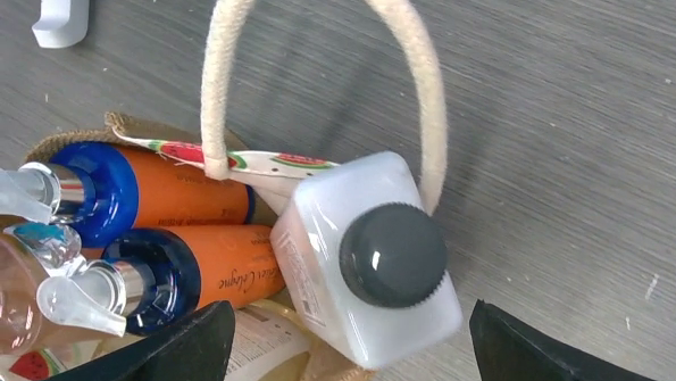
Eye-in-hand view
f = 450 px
Operator: Where is the black cap left-right relative to the gripper fingers, and how far?
Robot: 1.3 cm to the right, more or less.
Operator: I need the approach-axis distance from the fingertips to the black cap.
Robot: Approx. 0.9 cm.
